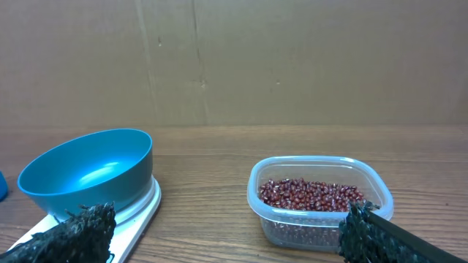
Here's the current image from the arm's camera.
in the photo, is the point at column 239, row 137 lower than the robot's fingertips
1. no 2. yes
1
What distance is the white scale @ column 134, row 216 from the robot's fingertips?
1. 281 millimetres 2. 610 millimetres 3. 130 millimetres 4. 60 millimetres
1
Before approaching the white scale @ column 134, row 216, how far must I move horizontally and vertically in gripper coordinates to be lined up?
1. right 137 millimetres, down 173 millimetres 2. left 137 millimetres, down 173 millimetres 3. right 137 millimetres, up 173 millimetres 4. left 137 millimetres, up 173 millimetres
2
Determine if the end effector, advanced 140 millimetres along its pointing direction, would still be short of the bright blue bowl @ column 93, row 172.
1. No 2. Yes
2
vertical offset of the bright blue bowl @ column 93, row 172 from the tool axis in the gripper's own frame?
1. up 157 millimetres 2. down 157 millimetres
2
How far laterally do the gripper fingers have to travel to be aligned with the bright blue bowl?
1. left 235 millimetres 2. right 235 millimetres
1
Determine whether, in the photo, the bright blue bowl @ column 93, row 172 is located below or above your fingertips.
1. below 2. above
2
